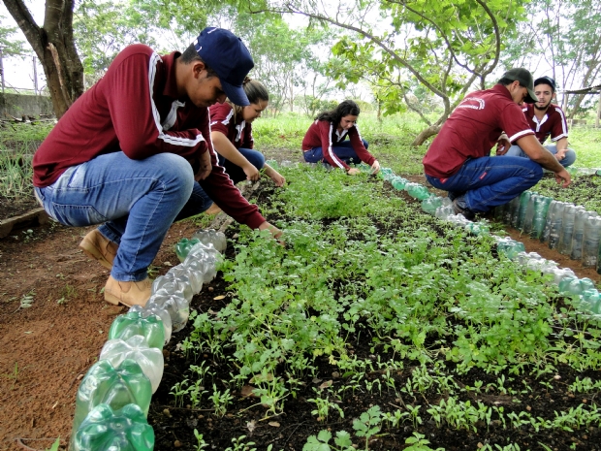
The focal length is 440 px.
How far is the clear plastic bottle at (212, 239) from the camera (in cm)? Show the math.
Edge pixels: (195, 233), (226, 248)
Real size ≈ 23.6 cm
Size in the image = sqrt((226 - 195)^2 + (248 - 233)^2) = 34 px
Depth = focal length * real size / size in the image = 440 * 23.6 / 34 = 305.4 cm
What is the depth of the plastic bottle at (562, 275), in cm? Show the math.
Edge pixels: (553, 281), (574, 272)
Real size ≈ 12.8 cm
Size in the image = sqrt((574 - 553)^2 + (281 - 272)^2) = 23 px
Depth = focal length * real size / size in the image = 440 * 12.8 / 23 = 244.9 cm
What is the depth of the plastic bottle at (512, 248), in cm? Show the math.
Edge pixels: (497, 241), (524, 251)
Real size ≈ 19.7 cm
Size in the image = sqrt((524 - 497)^2 + (251 - 241)^2) = 29 px
Depth = focal length * real size / size in the image = 440 * 19.7 / 29 = 298.9 cm
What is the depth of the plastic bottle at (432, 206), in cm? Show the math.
Edge pixels: (421, 203), (442, 203)
Real size ≈ 20.4 cm
Size in the image = 442 - 421 = 21 px
Depth = focal length * real size / size in the image = 440 * 20.4 / 21 = 427.4 cm
